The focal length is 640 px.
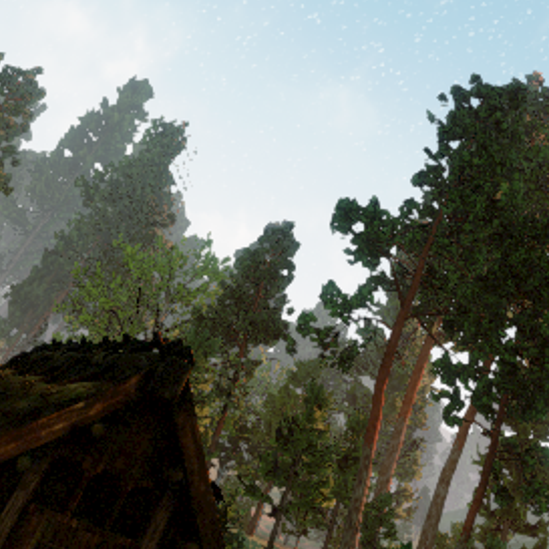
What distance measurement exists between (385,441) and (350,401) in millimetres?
6740

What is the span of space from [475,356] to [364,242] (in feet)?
34.4

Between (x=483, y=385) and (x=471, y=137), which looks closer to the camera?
(x=483, y=385)

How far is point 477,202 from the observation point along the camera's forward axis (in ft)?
132

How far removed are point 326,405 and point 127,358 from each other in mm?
36532

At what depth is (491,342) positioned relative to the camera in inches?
1426

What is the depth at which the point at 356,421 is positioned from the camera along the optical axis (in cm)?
5404

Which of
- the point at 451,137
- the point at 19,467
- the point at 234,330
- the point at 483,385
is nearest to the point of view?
the point at 19,467

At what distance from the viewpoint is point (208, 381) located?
51337 millimetres

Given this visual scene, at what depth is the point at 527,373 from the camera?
34744mm

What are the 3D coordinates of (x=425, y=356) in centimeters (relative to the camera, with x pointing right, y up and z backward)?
(1536, -765, -6596)

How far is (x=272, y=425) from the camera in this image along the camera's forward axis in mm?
67535

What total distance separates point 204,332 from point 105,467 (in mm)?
41751

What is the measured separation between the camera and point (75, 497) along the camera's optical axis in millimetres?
10651

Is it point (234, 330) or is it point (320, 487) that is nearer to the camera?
point (320, 487)

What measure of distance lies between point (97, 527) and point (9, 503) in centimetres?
133

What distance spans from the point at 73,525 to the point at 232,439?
5041 centimetres

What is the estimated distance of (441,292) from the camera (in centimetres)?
4413

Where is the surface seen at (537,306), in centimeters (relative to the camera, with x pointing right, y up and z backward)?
(1582, -174, -3808)

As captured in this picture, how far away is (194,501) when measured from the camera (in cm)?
1089

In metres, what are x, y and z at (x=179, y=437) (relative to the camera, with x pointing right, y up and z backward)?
(-1.35, -2.33, -10.82)

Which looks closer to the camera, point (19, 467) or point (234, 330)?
point (19, 467)

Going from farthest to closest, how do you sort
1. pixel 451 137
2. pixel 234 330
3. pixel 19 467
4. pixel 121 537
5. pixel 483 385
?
pixel 234 330
pixel 451 137
pixel 483 385
pixel 121 537
pixel 19 467
